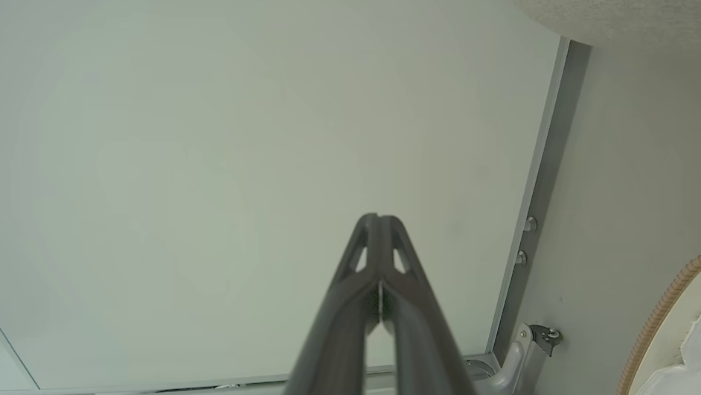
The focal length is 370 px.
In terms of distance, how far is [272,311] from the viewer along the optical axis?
0.845 meters

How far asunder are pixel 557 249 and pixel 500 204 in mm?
158

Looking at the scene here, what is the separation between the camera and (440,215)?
763 millimetres

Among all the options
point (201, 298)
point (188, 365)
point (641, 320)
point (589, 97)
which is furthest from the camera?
point (188, 365)

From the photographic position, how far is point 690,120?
0.458 m

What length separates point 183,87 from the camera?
60.8 cm

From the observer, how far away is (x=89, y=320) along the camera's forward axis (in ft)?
2.673

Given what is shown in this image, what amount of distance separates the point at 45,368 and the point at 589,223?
125.2 centimetres

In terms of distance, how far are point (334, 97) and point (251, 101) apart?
0.141m

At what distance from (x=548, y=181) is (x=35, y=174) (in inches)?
39.50

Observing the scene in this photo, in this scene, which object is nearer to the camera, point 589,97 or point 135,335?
point 589,97

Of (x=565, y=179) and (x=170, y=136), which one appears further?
(x=565, y=179)

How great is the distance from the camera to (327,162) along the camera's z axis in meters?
0.691

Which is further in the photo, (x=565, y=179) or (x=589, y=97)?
(x=565, y=179)

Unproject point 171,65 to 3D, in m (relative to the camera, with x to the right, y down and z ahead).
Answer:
(-0.288, -0.211, 0.592)

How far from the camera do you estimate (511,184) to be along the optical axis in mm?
738

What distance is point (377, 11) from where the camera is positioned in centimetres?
57.8

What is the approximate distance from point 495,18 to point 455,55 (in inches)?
3.42

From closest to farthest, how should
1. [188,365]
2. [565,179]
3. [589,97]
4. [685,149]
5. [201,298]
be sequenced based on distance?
[685,149], [589,97], [565,179], [201,298], [188,365]

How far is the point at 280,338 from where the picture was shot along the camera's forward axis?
2.909 feet

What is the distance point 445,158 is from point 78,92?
2.107 ft

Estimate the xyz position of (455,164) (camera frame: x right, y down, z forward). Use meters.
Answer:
(0.207, -0.064, 0.709)

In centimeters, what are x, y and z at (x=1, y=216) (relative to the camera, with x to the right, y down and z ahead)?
(-64.8, 3.5, 68.0)
